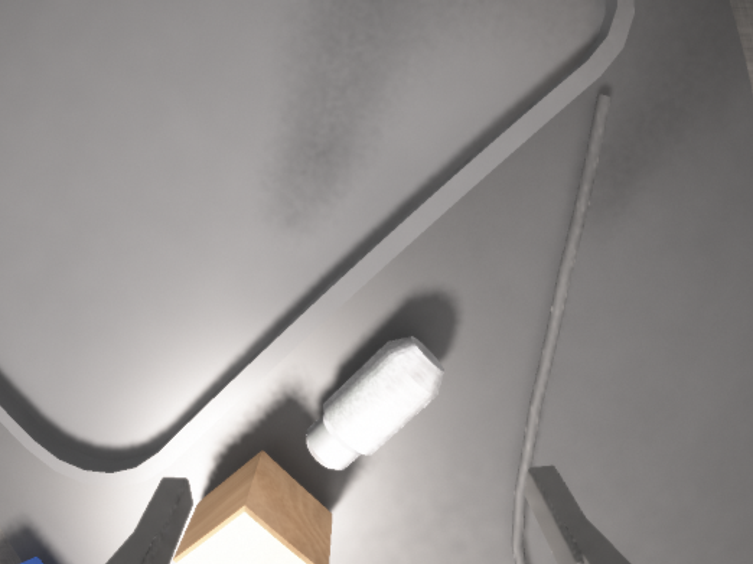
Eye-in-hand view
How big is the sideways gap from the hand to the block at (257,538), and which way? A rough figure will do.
3 cm left
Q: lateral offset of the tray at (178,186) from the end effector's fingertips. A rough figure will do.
6 cm left
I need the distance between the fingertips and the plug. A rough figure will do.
5 cm
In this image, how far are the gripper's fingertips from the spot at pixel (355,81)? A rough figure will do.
12 cm
